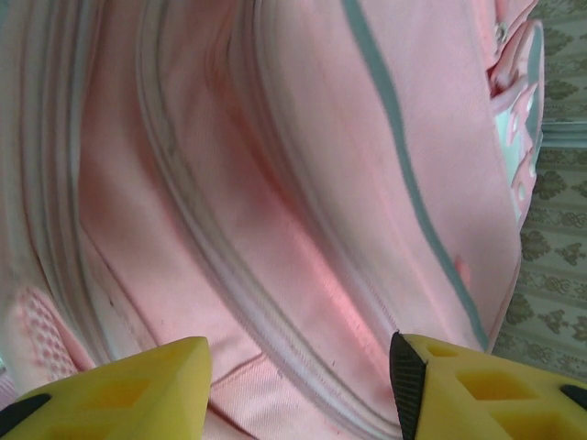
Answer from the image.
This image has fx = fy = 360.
**Question:** In the tool frame, what is the left/right and up/down move toward the salmon-pink fabric backpack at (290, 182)?
1: left by 0.4 cm; up by 2.6 cm 2: left by 0.4 cm; down by 2.6 cm
**Answer:** 1

**Question:** lateral offset of the zipper at (241, 292) from the gripper fingers?
1: right by 2.3 cm 2: left by 2.3 cm
**Answer:** 2

**Question:** Distance from the jaw tips to the zipper at (241, 292) along the approach axis?
1: 2.7 cm 2: 4.3 cm
**Answer:** 2

**Question:** if the hand moves 3 cm straight ahead, does it still fall short of the salmon-pink fabric backpack
1: No 2: Yes
**Answer:** 2

